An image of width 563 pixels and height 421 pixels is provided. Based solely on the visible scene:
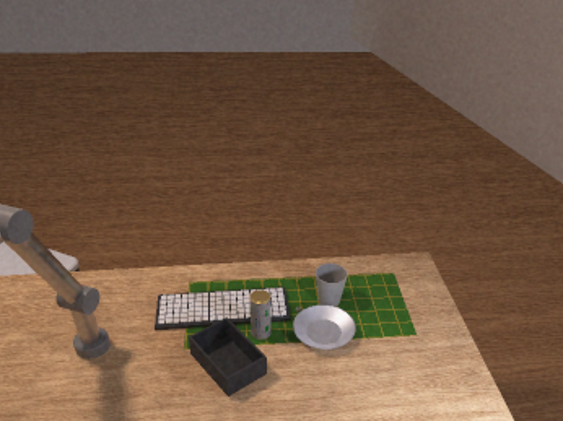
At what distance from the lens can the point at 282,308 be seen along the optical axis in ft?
4.87

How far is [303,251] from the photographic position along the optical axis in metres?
2.95

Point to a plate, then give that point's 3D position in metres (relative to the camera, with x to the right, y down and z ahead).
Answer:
[324,327], at (0.117, 0.318, 1.440)

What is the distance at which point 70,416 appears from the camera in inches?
47.60

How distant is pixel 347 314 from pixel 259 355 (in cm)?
29.1

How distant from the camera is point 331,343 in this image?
139.0 centimetres

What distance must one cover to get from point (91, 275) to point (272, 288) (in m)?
0.53

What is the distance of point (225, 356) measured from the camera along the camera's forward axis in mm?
1354

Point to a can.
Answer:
(259, 314)

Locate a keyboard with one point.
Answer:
(215,308)

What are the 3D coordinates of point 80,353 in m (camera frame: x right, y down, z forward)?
(-0.492, 0.356, 1.343)

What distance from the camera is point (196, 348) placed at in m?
1.32

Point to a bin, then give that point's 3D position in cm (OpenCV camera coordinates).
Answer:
(228, 356), at (-13.2, 37.2, 135.4)

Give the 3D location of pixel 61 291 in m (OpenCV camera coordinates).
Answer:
(-0.482, 0.183, 1.217)

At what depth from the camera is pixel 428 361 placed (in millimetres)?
1345

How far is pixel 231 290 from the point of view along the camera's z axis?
5.088 feet

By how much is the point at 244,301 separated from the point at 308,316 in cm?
18.3
